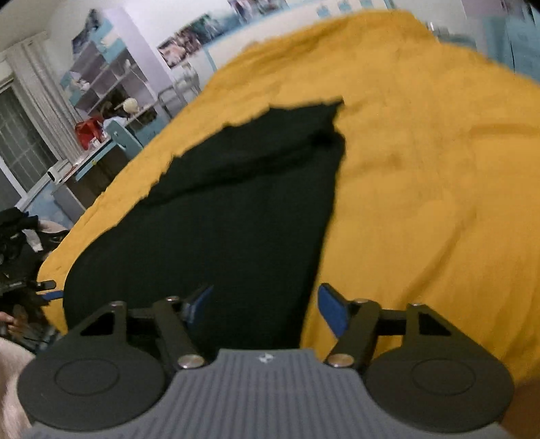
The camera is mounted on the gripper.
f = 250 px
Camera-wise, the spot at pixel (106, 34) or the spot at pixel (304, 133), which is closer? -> the spot at pixel (304, 133)
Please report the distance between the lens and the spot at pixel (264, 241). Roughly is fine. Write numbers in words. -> eleven inches
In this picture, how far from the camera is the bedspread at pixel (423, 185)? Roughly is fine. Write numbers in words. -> nine inches
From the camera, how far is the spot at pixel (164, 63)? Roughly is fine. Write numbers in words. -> eighty-three inches
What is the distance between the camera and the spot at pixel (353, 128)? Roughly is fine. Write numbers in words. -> fifteen inches
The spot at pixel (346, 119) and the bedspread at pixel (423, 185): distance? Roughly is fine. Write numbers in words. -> ten inches
